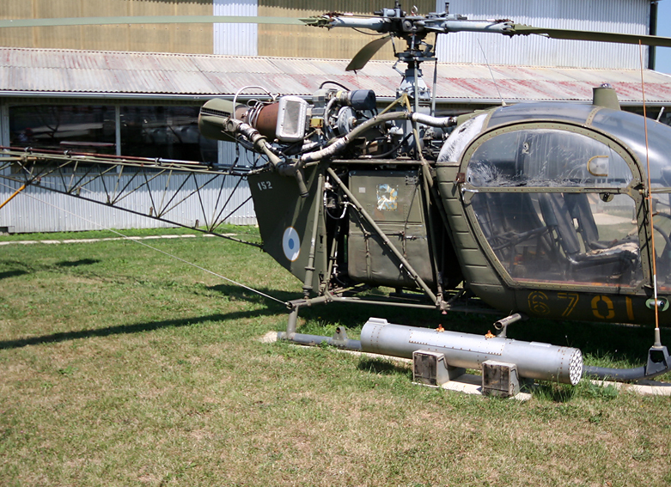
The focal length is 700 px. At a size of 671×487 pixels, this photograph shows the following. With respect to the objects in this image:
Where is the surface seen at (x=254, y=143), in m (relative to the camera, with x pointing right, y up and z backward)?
(-1.00, 1.24, -8.65)

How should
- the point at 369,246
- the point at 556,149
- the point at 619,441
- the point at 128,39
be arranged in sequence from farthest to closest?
1. the point at 128,39
2. the point at 369,246
3. the point at 556,149
4. the point at 619,441

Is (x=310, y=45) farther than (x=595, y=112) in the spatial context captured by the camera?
Yes

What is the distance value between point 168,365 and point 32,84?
11.5m

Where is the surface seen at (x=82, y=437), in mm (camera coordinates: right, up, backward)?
(-2009, -1537, -5634)

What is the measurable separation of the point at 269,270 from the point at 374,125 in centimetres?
537

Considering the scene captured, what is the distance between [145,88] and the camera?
16924mm

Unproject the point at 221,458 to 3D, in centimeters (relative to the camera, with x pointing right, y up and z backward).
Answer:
(-85, -159, -527)

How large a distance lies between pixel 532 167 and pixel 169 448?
4060 millimetres

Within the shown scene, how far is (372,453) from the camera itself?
17.4ft

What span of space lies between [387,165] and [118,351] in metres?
3.67

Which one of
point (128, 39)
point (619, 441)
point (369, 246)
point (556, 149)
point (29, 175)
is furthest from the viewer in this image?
point (128, 39)

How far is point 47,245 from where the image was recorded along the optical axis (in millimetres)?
15400

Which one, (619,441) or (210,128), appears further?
(210,128)

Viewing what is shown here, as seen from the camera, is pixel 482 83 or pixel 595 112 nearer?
pixel 595 112

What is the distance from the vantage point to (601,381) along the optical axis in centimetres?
638

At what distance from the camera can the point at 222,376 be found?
704cm

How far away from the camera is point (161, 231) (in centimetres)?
1777

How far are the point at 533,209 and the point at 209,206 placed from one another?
13.1 meters

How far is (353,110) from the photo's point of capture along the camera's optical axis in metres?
8.59

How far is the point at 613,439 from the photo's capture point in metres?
5.43

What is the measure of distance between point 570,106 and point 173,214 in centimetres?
1317

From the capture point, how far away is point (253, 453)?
5.35m
